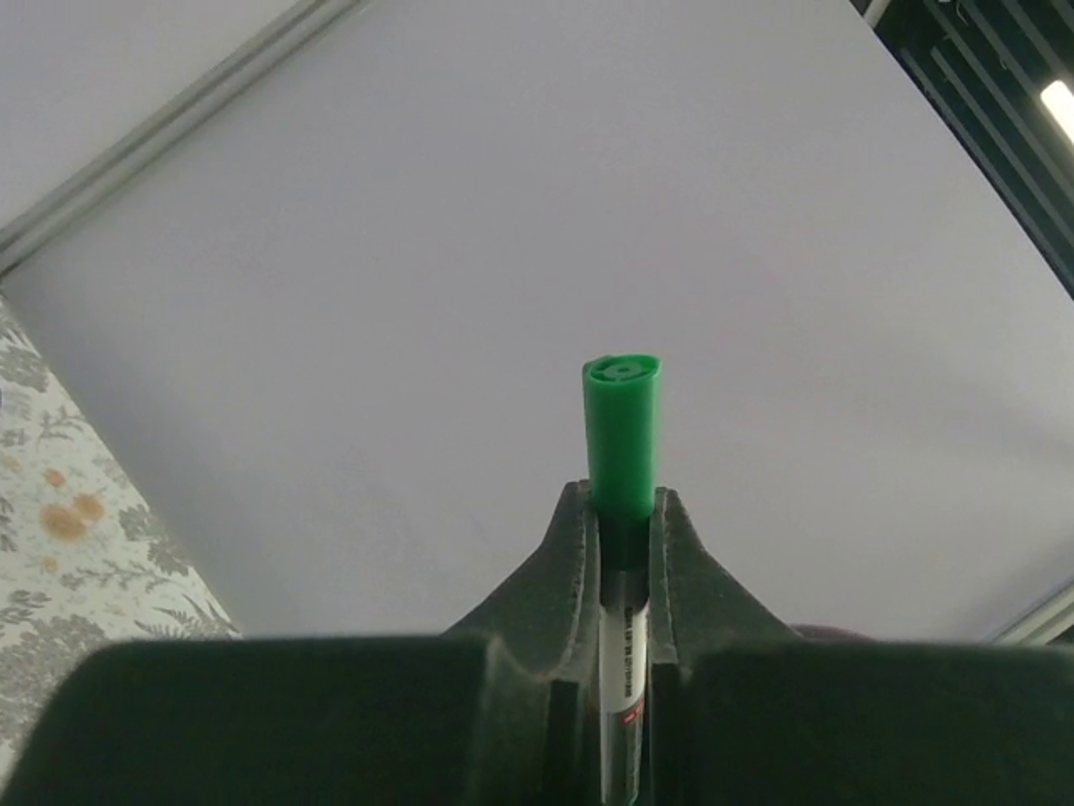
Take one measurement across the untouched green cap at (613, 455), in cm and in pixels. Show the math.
Real size ≈ 1.1 cm
Edges: (588, 455), (655, 455)
Apparent size = 655 - 588 = 67 px
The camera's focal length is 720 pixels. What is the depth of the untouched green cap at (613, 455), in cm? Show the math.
Distance from the camera = focal length * real size / apparent size = 720 * 1.1 / 67 = 11.8 cm
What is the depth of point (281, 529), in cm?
81.5
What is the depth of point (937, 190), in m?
0.809
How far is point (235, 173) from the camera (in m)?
0.820
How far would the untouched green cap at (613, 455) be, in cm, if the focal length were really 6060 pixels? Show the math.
Distance from the camera = focal length * real size / apparent size = 6060 * 1.1 / 67 = 99.5 cm
